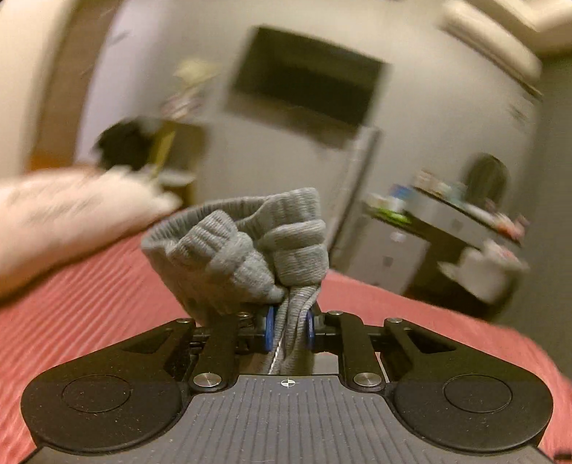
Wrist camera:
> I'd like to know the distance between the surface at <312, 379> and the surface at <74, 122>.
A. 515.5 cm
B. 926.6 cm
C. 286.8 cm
C.
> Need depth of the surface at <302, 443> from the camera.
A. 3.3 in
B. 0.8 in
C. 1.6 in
C.
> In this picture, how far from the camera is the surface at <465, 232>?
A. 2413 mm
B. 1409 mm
B.
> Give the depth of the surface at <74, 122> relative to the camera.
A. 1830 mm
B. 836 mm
A.
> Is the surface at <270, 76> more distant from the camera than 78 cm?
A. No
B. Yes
B.
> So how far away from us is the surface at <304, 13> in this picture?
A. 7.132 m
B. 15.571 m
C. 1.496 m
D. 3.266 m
C.
